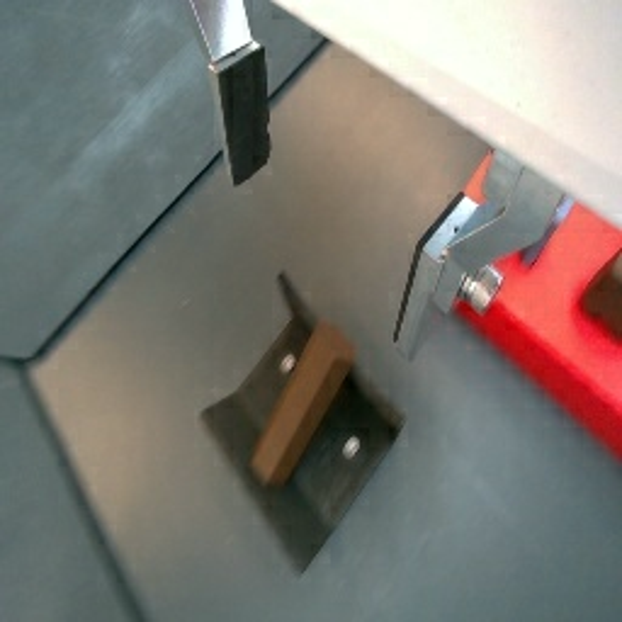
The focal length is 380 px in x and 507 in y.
### the dark brown flat-sided peg near (326, 360) how wide
Use metres.
Around 0.032 meters across.

### what depth is the dark brown flat-sided peg near (326, 360) at
Use metres.
The dark brown flat-sided peg near (326, 360) sits about 0.251 meters away.

